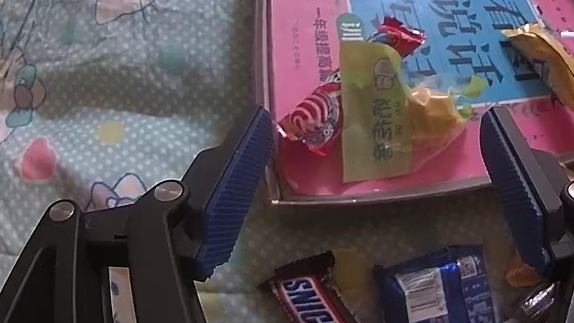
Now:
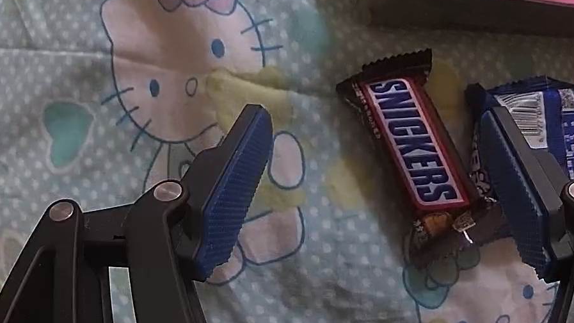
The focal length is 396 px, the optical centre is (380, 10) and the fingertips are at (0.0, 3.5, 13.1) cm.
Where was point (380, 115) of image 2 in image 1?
[293, 309]
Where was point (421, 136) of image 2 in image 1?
out of view
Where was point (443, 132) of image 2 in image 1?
[347, 317]
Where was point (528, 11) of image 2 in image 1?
[421, 201]
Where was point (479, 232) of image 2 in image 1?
out of view
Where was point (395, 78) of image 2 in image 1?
[302, 277]
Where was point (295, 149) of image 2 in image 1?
out of view
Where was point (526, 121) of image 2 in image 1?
[427, 296]
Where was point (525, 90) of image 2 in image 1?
[424, 266]
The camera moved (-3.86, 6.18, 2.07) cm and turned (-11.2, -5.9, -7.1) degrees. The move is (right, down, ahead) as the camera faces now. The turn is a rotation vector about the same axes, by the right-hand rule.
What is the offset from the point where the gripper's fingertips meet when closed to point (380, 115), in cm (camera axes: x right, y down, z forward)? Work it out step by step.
In image 1: (293, 309)
Lens distortion: too large to triangulate
Depth ≈ 14.8 cm
Right of the camera = (x - centre x) · depth / focal length = (380 - 380) · 14.8 / 396 = 0.0 cm
Down from the camera = (y - centre y) · depth / focal length = (115 - 10) · 14.8 / 396 = 3.9 cm
Offset = (right, down, depth) - fingertips = (0.0, 3.9, 14.8) - (0.0, 3.5, 13.1) = (0.0, 0.4, 1.7) cm
Would the fingertips close on that exact spot? no
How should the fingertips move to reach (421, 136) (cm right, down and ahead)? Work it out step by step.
In image 1: out of view, so can't triangulate
Depth ≈ 14.3 cm
Right of the camera ≈ 1.6 cm
Down from the camera ≈ 4.7 cm
Offset = (right, down, depth) - fingertips = (1.6, 4.7, 14.3) - (0.0, 3.5, 13.1) = (1.6, 1.2, 1.2) cm
Would the fingertips close on that exact spot? maybe
